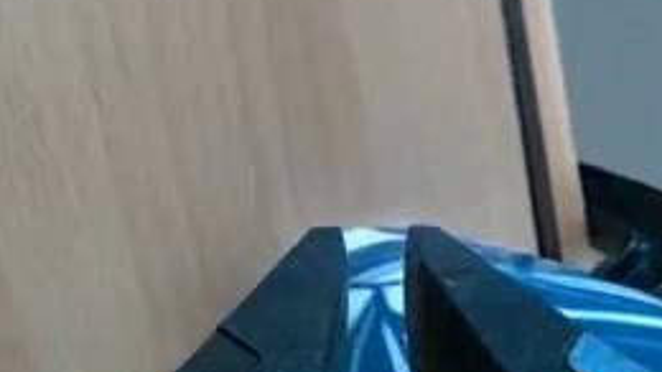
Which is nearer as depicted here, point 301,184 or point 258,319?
point 258,319

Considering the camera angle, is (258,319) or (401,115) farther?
(401,115)

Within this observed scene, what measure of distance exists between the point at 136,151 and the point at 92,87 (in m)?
0.016

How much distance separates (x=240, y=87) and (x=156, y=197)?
0.030 m

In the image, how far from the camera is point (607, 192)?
28.1 centimetres

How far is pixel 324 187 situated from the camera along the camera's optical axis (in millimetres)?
196

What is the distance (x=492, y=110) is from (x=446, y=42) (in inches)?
0.89

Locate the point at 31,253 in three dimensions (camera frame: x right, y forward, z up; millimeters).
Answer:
(-62, 172, -14)

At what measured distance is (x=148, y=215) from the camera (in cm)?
18.1

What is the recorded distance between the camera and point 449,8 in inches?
7.88

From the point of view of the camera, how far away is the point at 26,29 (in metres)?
0.163

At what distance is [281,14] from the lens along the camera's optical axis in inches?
7.23

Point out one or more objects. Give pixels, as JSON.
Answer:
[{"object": "blue mug", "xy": [650, 363]}]

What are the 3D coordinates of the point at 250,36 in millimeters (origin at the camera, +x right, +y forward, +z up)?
(-18, 182, 33)

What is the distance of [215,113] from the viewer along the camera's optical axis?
0.598ft

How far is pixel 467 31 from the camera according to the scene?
0.203 meters
